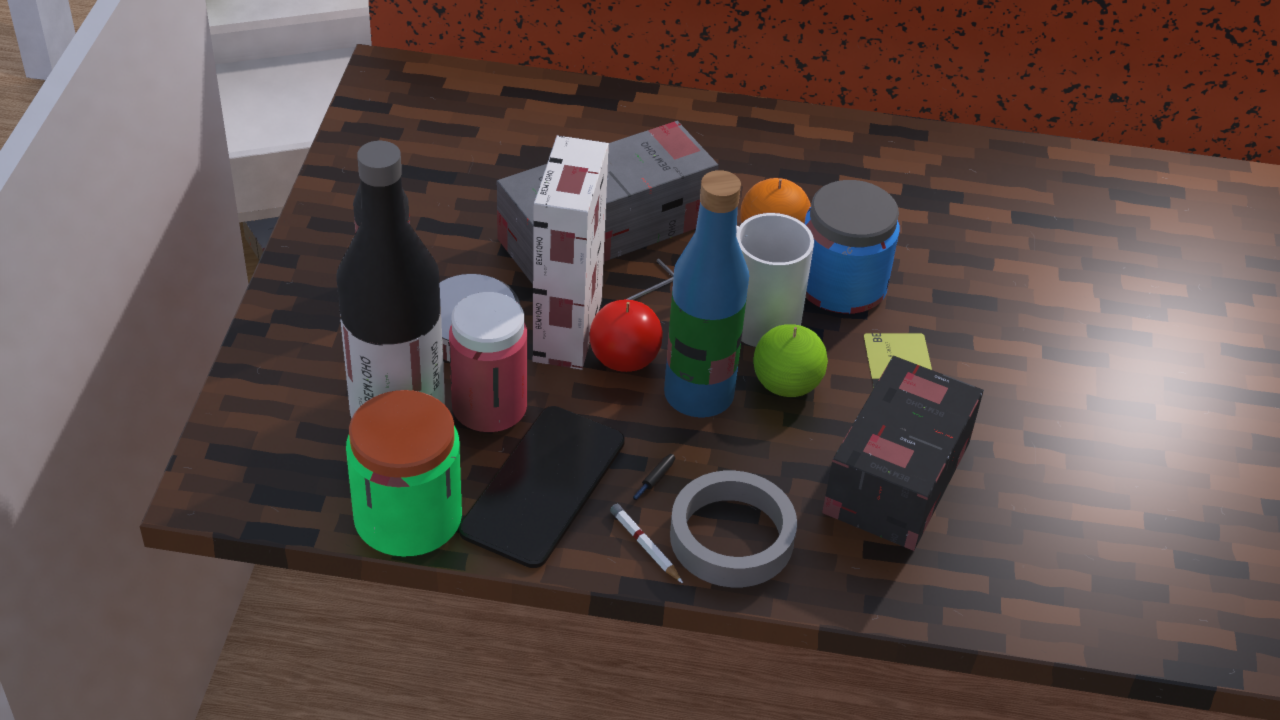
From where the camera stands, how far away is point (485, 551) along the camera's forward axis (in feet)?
4.527

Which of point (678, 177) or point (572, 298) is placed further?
point (678, 177)

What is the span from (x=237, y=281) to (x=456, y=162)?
0.488 m

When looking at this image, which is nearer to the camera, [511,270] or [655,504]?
[655,504]

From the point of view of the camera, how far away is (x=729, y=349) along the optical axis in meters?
1.440

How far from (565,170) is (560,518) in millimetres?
279

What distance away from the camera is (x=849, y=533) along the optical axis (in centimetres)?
141.0

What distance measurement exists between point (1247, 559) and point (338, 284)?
745 mm

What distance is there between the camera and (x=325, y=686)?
2204mm

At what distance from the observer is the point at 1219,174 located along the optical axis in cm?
174.8

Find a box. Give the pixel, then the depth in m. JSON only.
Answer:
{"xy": [568, 250], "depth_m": 1.424}

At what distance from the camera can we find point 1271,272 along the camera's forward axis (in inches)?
64.99

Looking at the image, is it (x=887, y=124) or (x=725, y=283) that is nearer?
(x=725, y=283)

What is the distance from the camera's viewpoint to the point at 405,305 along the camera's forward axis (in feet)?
4.260

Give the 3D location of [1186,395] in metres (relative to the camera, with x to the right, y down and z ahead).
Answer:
(0.473, 0.031, 1.534)

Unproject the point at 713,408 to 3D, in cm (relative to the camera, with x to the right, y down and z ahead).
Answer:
(6.2, 4.1, 148.4)

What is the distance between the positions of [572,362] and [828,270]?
0.781 ft

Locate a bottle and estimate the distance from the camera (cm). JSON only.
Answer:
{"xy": [388, 291], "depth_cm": 129.1}

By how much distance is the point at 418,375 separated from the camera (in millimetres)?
1356
